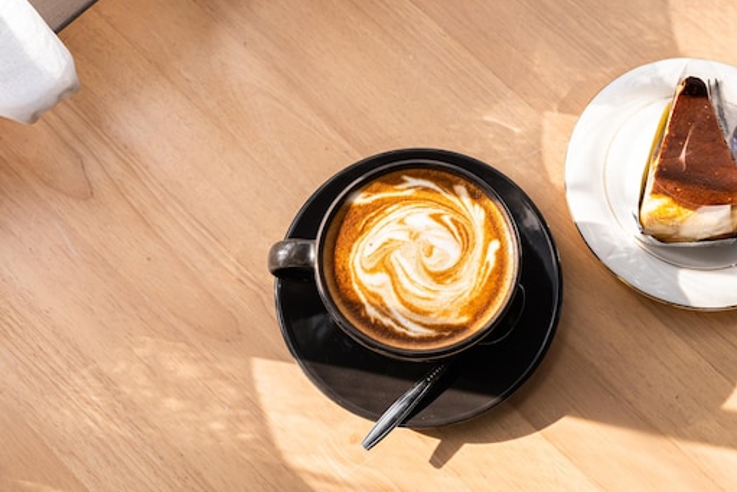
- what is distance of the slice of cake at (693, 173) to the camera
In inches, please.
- 33 inches
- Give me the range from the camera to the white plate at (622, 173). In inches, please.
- 34 inches
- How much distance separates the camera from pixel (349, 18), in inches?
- 36 inches
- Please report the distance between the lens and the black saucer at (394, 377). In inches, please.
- 33 inches
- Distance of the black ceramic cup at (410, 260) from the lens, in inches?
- 32 inches
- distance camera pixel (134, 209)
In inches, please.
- 35 inches
